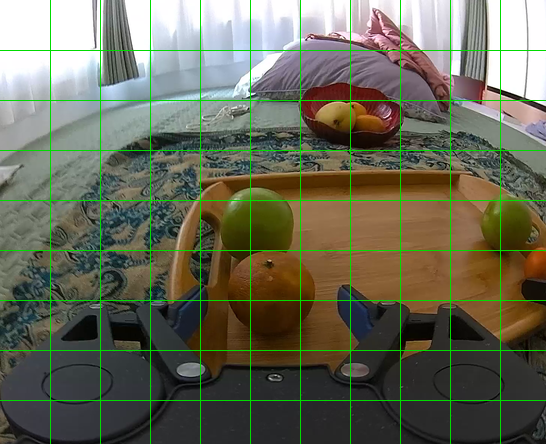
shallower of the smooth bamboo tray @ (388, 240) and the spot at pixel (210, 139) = smooth bamboo tray @ (388, 240)
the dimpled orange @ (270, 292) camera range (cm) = 15
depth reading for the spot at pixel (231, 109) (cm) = 76
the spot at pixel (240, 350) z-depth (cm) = 16
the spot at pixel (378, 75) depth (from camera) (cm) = 79
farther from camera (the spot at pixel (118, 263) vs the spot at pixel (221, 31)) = spot at pixel (221, 31)
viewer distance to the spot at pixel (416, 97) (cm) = 76
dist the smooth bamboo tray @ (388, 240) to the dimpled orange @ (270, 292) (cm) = 14
